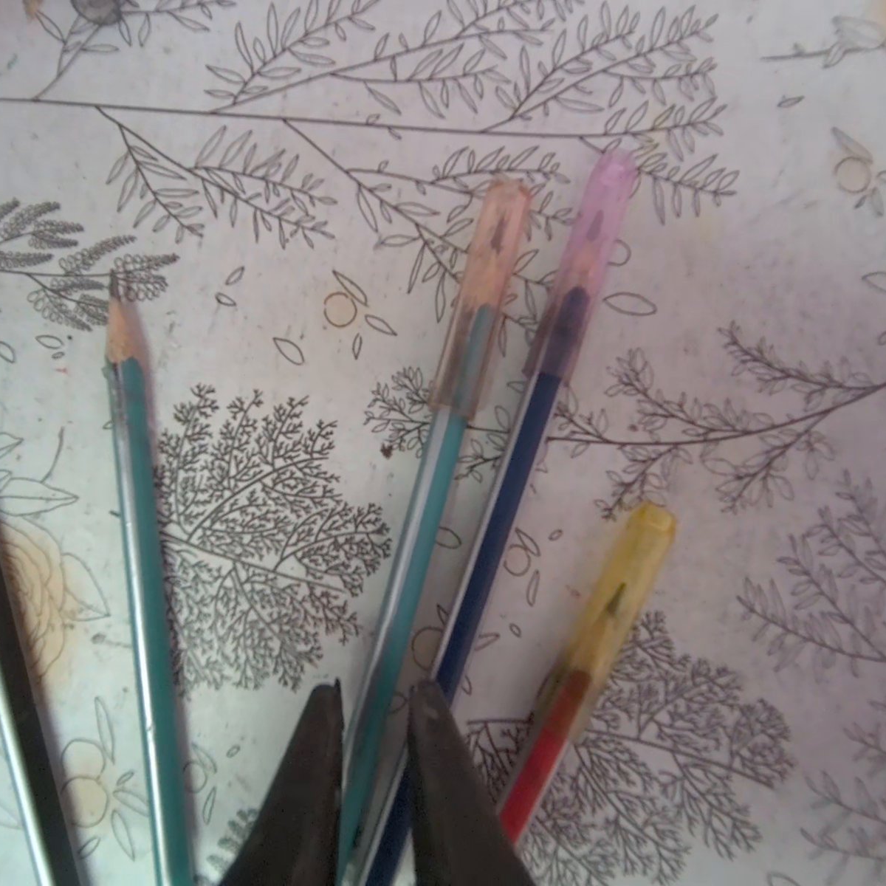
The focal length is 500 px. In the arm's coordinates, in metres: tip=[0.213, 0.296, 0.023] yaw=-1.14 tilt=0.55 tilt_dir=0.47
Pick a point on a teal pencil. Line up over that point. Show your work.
Teal pencil: at (122, 342)
Spot straight below the gripper: (376, 695)
Offset right in the image: about -0.055 m
Offset up in the image: about 0.069 m
Image right, in the arm's axes = (cos(yaw), sin(yaw)) = (cos(-1.14), sin(-1.14)) = (0.418, -0.909)
Image up, in the arm's axes = (-sin(yaw), cos(yaw)) = (0.909, 0.418)
Move = offset right * image right + offset up * image up = -0.055 * (0.418, -0.909) + 0.069 * (0.909, 0.418) = (0.040, 0.079) m
New position = tip + move = (0.213, 0.296) + (0.040, 0.079) = (0.253, 0.375) m
Distance to move = sqrt(0.040^2 + 0.079^2) = 0.089 m
Lined up before the move (within 0.02 m)? 0.089 >= 0.02, so no
